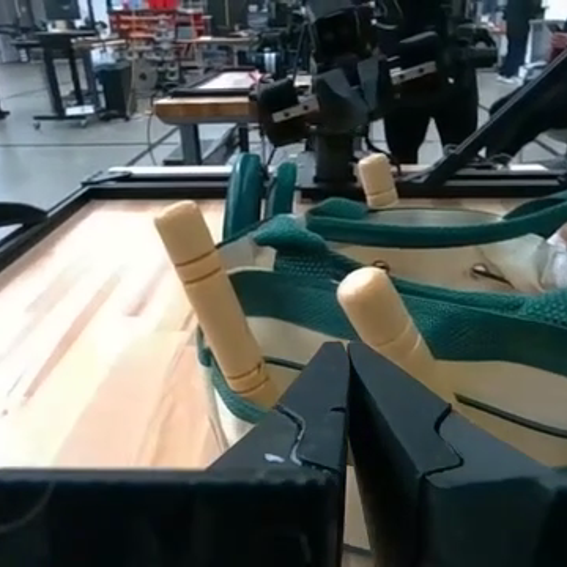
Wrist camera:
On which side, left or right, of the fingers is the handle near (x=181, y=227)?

left

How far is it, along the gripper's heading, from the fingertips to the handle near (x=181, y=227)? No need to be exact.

8 cm

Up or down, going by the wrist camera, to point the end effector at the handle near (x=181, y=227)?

up

